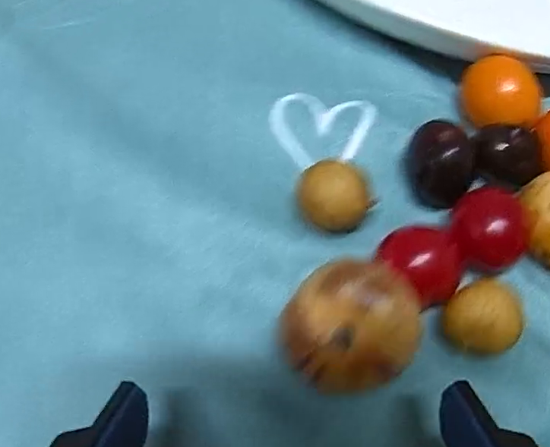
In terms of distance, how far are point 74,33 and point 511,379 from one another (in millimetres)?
270

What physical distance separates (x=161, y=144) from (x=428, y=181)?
10.8cm

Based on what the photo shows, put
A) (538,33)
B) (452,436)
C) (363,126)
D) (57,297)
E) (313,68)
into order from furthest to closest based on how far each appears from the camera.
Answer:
(538,33)
(313,68)
(363,126)
(57,297)
(452,436)

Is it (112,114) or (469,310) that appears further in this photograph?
(112,114)

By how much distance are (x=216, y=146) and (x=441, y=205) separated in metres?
0.092

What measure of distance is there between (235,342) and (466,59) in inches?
6.67

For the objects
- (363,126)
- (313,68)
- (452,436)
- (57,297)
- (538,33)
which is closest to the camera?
(452,436)

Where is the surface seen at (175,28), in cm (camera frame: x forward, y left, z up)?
(23.4, 5.4, 10.6)

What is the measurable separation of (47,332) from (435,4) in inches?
10.39

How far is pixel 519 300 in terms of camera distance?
0.138 metres

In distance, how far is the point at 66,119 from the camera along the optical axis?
0.197m

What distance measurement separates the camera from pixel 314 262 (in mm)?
161

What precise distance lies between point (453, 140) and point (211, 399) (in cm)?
12.2

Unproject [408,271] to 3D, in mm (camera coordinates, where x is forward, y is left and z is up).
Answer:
(140, -41, -14)

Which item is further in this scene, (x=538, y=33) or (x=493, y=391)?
(x=538, y=33)

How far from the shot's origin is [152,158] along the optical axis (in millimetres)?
185

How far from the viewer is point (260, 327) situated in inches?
5.87

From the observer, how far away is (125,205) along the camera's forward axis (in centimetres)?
17.3

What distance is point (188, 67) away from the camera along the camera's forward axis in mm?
216

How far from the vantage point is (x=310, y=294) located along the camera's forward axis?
12.9 cm

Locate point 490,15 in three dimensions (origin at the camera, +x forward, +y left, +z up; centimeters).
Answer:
(24.6, -13.0, 13.1)

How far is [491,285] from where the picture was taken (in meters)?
0.137
